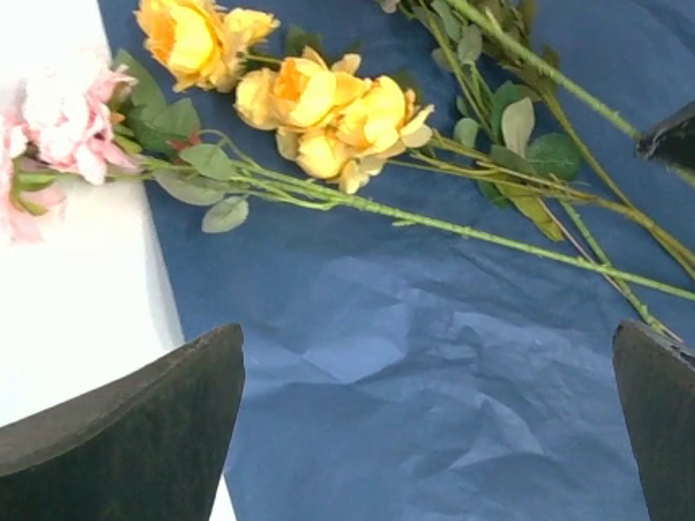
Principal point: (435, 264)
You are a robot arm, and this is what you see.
Q: Give me the position of the yellow rose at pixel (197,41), taking the gripper's closed fingertip point as the reference, in mm along the camera axes (x right, y down, z forward).
A: (-131, -142, 201)
